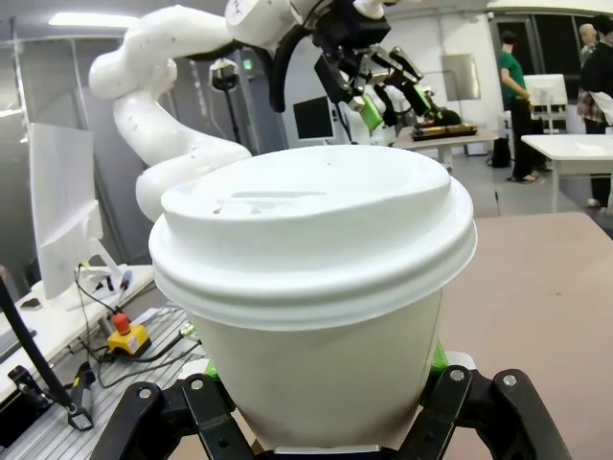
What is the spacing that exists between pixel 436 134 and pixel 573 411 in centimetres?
181.9

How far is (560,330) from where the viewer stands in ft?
1.094

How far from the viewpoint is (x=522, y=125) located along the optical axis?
333.6 cm

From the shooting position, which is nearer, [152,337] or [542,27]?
[152,337]

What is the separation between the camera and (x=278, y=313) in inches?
2.54

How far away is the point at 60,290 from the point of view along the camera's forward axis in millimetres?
621

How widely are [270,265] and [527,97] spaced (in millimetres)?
4287

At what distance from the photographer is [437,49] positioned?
5215 mm

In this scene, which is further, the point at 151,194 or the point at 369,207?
the point at 151,194

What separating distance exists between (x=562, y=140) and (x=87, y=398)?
2.043 meters

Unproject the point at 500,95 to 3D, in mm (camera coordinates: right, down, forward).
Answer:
(3429, -2514, 5150)

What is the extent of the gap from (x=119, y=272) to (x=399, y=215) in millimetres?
1019

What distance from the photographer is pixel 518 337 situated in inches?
13.79

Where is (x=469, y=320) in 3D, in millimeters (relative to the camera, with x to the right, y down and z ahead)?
(211, 107, 408)

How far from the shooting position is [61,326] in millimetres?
717

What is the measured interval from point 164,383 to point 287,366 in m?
0.669

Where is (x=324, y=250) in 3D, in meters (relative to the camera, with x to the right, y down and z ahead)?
(0.003, 0.002, 0.065)

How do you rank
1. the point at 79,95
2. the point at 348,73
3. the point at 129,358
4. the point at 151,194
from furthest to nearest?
1. the point at 79,95
2. the point at 129,358
3. the point at 151,194
4. the point at 348,73

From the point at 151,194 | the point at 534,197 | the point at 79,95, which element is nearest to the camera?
the point at 151,194

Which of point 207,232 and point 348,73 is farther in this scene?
point 348,73

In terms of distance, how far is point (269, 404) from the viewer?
8.8cm

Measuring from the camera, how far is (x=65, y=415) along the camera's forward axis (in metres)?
0.549

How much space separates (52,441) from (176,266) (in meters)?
0.741
